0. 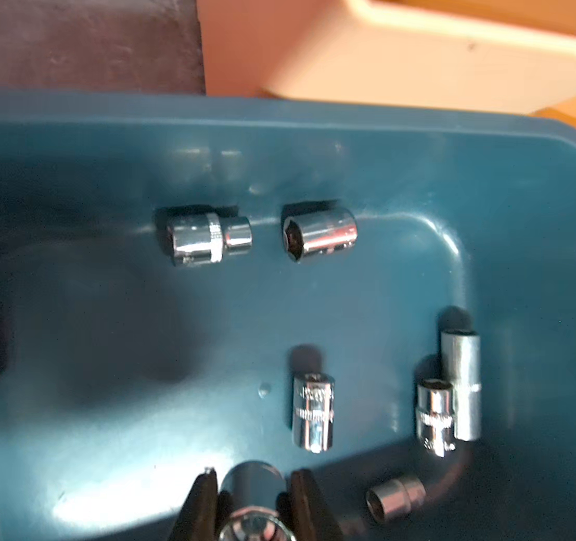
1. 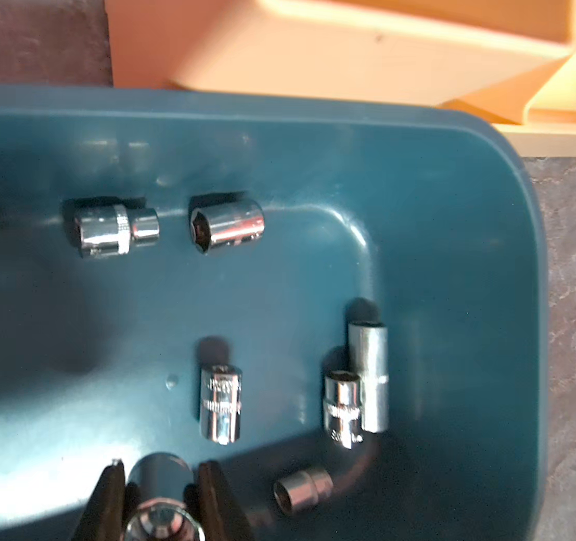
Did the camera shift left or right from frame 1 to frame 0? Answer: Left
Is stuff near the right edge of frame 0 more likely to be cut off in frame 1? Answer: No
